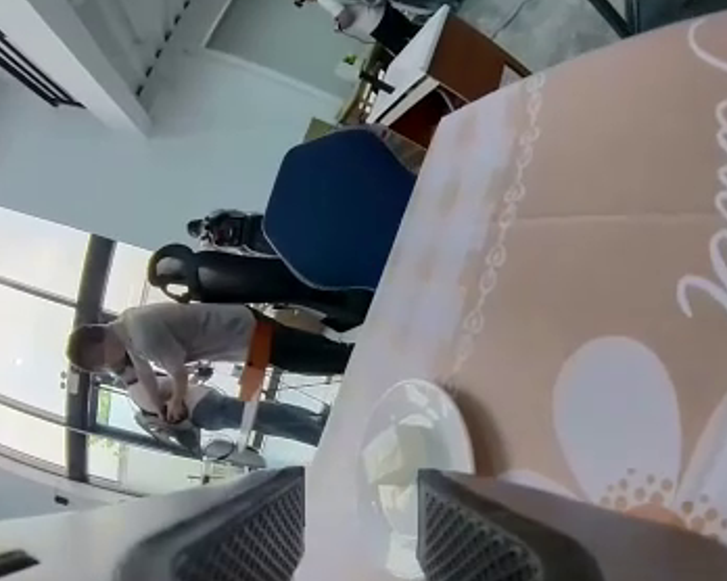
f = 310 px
Operator: camera distance: point x=437, y=103 less than point x=205, y=189? Answer in JSON.
Robot: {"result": true}
Operator: How far are point x=437, y=103 and point x=237, y=128 from each other? Report lengths in meters. Answer in JSON.
Robot: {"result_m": 2.44}
Operator: What is the depth value of point x=237, y=128? Report lengths in meters. Answer in JSON.
Robot: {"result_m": 3.12}
Operator: Distance of point x=72, y=368 from the lens? Report lengths in meters. Answer in JSON.
Robot: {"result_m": 2.87}
Operator: distance camera point x=565, y=308
Report lengths in meters. Answer in JSON.
Robot: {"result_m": 0.15}
